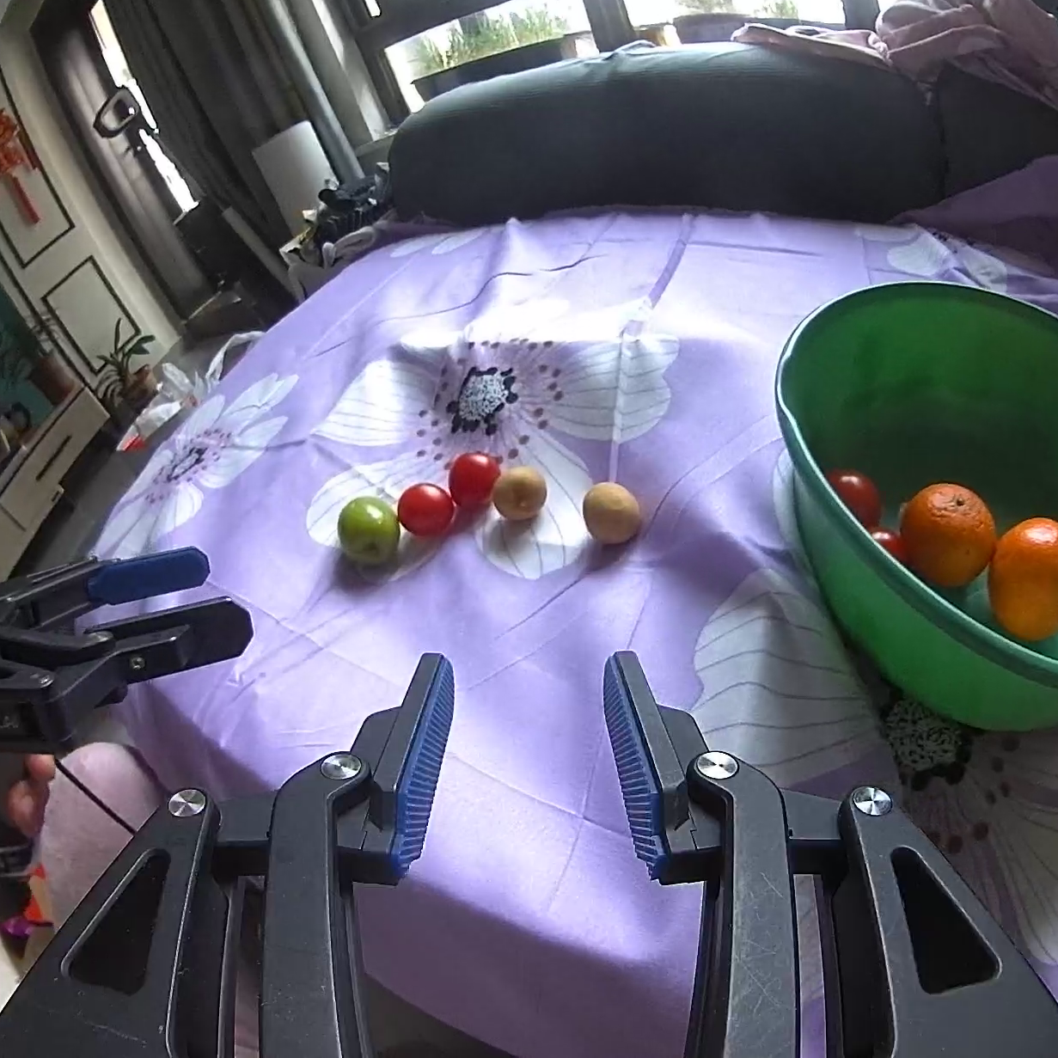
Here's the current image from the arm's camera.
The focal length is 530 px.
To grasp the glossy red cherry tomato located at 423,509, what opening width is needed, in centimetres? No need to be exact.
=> 3 centimetres
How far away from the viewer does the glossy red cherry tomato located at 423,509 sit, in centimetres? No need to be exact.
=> 26 centimetres
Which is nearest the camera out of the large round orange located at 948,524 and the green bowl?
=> the large round orange
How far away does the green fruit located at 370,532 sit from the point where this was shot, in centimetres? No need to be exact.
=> 25 centimetres
